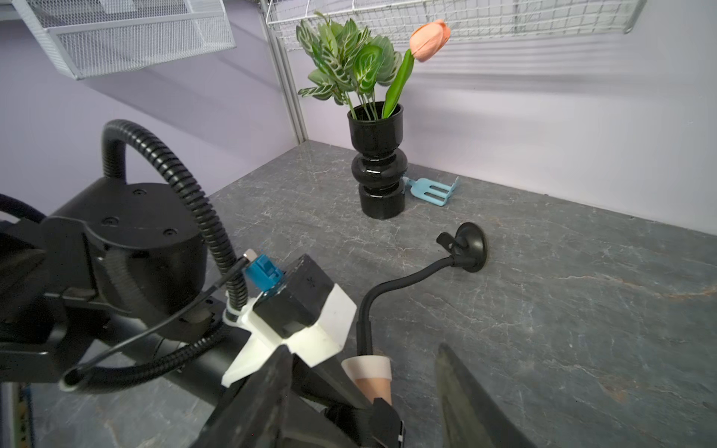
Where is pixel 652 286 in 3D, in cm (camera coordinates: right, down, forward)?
(37.9, 8.4, 32.5)

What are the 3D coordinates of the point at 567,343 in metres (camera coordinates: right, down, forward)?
(0.239, 0.135, 0.289)

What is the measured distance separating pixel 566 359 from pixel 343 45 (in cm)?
44.9

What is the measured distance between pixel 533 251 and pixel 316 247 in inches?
14.06

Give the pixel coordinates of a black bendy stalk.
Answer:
(387,289)

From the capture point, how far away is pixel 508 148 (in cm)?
50.2

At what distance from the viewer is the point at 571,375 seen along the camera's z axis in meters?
0.267

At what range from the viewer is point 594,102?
0.396m

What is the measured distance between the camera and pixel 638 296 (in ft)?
1.044

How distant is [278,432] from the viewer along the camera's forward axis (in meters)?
0.083

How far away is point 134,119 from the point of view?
1.800ft

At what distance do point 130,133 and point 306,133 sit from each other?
784 millimetres

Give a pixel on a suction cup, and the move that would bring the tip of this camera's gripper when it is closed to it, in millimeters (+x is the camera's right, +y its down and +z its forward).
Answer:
(471, 246), offset (158, -13, 261)

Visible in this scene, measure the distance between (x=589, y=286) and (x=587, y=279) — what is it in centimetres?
1.1

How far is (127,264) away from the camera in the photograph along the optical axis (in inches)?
4.87

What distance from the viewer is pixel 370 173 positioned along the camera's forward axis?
0.445 metres

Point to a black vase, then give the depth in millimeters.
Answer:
(378, 174), 441 millimeters

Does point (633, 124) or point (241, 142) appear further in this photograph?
point (241, 142)

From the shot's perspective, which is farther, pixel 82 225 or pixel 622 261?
pixel 622 261

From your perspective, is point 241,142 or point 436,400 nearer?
point 436,400
